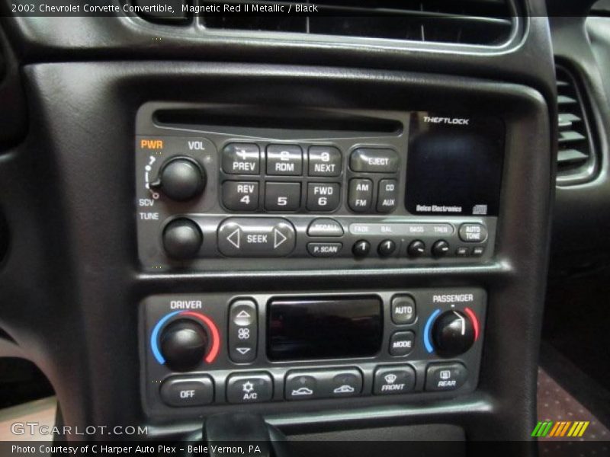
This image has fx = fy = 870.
[request] Tell me the distance from the camera to the blue and red temperature dial at <184, 340>. (in centimeters) Format: JSON
[reply] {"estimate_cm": 46.8}
[request] If I drew a straight line from the blue and red temperature dial at <184, 340> to the car radio at <313, 188>, how long would it be (centimeters)? Format: JSON
[reply] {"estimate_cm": 10.7}
[request] Is it the case that the air vent at <573, 130> is closer to the camera than the car radio at <313, 188>? Format: JSON
[reply] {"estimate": false}
[request] What's the length of the vector from point <501, 73> to the air vent at <573, 130> (centimeters)? Format: JSON
[reply] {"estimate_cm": 18.5}
[request] How far does the camera sit from point <48, 277> (centimeters)? Format: JSON
[reply] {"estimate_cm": 46.3}
